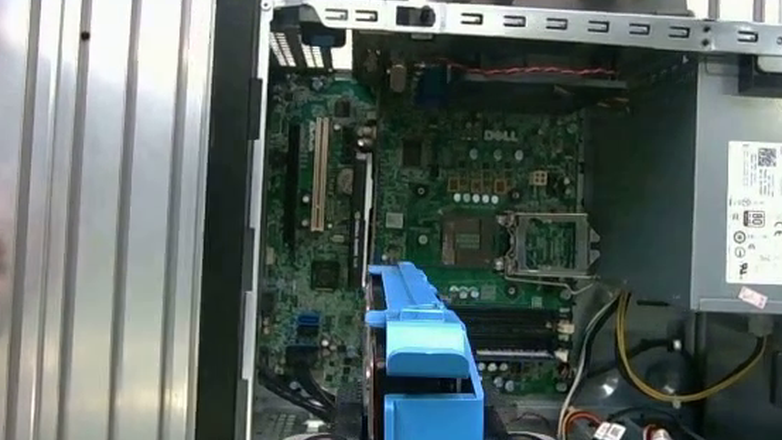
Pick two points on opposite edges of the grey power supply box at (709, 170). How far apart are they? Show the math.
True size ≈ 13.6 cm
Edge pixels: (707, 310), (711, 61)
Size in pixels = sqrt((711 - 707)^2 + (310 - 61)^2) = 249 px
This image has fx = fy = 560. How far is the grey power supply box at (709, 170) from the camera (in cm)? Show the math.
Depth = focal length * true size / size in pixels = 560 * 13.6 / 249 = 30.6 cm
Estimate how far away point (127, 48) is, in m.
0.450
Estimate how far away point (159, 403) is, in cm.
44.5
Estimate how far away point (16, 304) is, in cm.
44.1
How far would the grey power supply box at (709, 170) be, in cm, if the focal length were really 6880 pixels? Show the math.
Depth = focal length * true size / size in pixels = 6880 * 13.6 / 249 = 375.8 cm
